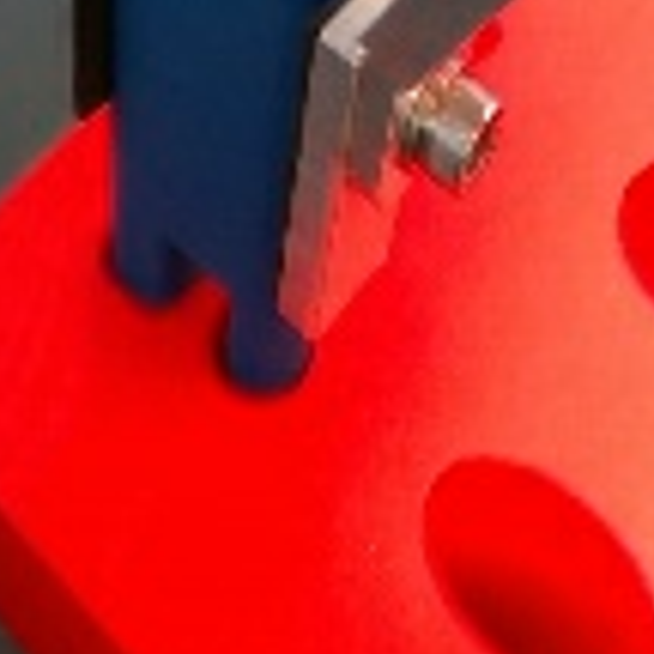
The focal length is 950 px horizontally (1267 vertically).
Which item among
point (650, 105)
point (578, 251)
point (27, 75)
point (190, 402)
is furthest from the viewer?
point (27, 75)

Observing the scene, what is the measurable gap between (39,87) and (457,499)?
0.160 m

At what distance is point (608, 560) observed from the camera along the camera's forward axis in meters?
0.158

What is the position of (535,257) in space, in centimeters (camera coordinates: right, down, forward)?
(3.7, -0.9, 18.3)

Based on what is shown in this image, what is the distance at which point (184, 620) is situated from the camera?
0.139 metres

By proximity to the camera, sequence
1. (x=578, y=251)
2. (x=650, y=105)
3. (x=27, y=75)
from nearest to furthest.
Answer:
(x=578, y=251)
(x=650, y=105)
(x=27, y=75)

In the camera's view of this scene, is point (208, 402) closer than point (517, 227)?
Yes

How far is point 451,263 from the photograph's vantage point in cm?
18.0

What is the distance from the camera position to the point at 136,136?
14.8 centimetres

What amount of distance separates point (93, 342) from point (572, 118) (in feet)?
0.338

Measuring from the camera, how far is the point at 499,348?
17.1 centimetres

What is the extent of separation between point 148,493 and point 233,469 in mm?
14

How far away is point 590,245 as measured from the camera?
0.186 meters

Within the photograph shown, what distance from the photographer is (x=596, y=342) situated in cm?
17.5

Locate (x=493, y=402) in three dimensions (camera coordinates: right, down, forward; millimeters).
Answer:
(27, 10, 166)

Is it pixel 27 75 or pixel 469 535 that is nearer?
pixel 469 535

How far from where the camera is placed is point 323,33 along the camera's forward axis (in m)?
0.111

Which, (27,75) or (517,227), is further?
(27,75)

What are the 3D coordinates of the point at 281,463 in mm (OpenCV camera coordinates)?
(-8, 17, 155)

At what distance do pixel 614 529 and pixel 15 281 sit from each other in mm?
105

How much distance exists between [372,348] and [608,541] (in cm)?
4.4

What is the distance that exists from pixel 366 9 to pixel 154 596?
7.1 cm

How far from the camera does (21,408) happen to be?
154mm
